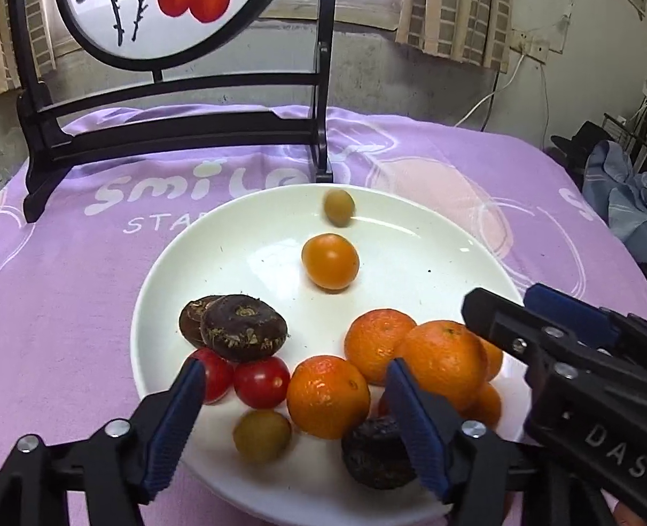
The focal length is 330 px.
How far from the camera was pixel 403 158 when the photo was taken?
0.374 metres

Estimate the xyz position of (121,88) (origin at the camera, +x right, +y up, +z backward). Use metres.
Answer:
(-0.208, 0.190, -0.264)

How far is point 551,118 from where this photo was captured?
3.091 ft

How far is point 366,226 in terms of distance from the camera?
27.5cm

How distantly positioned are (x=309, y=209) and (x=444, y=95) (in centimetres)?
90.7

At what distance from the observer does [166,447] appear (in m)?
0.069

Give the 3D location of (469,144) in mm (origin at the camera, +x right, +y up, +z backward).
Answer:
(221, 179, -436)

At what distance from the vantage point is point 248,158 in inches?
13.81

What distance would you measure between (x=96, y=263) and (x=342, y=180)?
254mm

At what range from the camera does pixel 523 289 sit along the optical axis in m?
0.251

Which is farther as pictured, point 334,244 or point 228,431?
point 334,244

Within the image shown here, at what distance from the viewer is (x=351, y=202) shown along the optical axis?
0.881 feet

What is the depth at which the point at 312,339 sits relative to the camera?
20.4 cm

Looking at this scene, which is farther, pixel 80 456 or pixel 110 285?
pixel 110 285

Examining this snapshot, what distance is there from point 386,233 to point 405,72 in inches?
32.69

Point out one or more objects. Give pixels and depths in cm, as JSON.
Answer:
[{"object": "white plate", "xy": [247, 250], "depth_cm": 24.7}, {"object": "yellow-green fruit", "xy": [261, 435], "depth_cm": 13.2}, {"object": "small orange fruit", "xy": [330, 261], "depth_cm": 21.5}]

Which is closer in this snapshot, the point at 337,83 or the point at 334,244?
the point at 334,244

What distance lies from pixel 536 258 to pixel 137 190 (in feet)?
1.360
